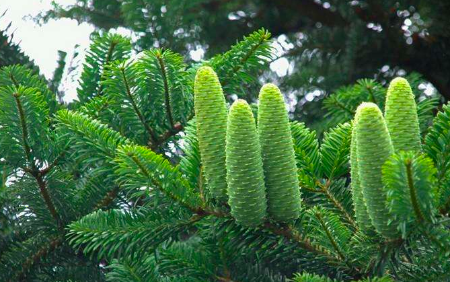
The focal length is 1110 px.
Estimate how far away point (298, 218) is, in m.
1.145
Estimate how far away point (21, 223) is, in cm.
134.9
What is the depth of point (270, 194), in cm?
111.6
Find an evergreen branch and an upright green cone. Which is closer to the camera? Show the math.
Evergreen branch: at (33, 166), depth ≈ 128.7 cm
Upright green cone: at (278, 156), depth ≈ 110.7 cm
Compare the depths: 110.7 < 128.7
Closer to the camera: upright green cone
